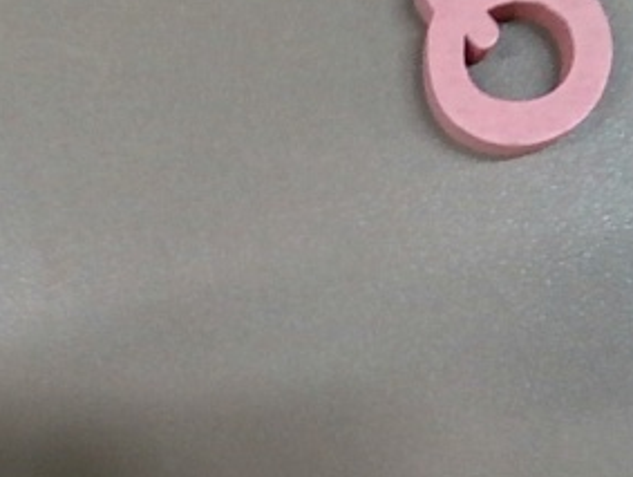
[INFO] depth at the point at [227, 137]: 167 mm.
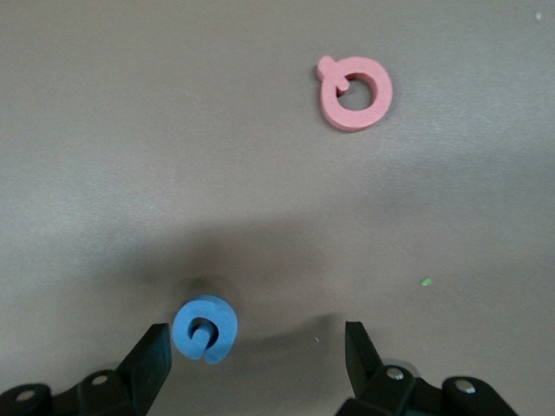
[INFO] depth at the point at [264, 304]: 170 mm.
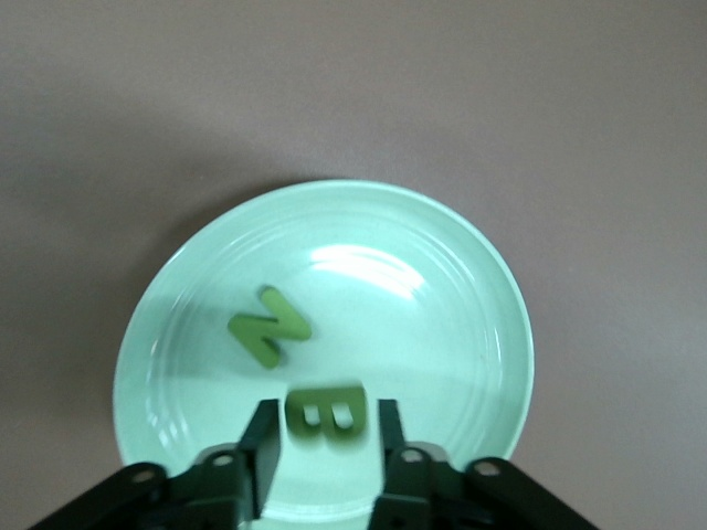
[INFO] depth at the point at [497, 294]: 215 mm.
